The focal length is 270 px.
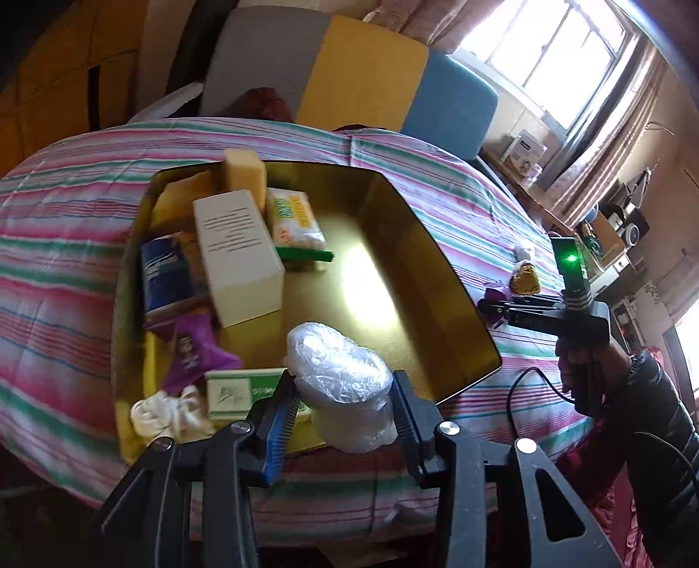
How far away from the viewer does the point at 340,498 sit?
0.152m

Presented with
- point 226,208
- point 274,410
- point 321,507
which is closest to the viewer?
point 274,410

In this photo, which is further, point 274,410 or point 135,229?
point 135,229

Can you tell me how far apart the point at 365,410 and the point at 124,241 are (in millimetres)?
282

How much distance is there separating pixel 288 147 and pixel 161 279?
333mm

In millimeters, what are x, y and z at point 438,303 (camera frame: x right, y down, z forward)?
(97, -1, 263)

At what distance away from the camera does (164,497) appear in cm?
4.2

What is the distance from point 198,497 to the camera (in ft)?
0.401

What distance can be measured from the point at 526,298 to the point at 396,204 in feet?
0.716

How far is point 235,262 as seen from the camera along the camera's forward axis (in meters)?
0.167

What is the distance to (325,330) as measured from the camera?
117 millimetres

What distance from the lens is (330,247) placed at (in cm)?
28.1

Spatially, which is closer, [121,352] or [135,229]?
[121,352]

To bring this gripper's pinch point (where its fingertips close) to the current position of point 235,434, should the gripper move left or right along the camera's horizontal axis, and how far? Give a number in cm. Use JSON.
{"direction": "left", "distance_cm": 3.3}

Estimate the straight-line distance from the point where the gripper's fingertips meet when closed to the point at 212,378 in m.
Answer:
0.080

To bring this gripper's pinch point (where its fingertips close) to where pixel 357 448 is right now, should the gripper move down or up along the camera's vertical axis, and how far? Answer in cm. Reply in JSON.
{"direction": "down", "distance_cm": 2.8}

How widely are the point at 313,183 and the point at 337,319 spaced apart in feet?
0.578

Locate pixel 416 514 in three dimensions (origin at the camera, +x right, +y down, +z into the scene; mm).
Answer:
(58, 169, 161)

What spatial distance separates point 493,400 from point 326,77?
1007mm

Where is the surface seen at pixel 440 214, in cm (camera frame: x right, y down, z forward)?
(16.9, -15.7, 42.9)

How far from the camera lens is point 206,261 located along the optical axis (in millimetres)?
160

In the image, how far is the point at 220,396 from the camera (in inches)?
5.46

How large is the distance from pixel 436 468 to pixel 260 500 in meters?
0.138

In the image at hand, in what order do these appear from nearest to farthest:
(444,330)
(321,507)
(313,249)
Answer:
(321,507) → (313,249) → (444,330)

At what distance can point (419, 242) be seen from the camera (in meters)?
0.277

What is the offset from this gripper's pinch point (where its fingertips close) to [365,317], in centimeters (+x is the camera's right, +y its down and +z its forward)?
(2.1, -2.3, 11.5)

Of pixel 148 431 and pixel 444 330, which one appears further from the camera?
pixel 444 330
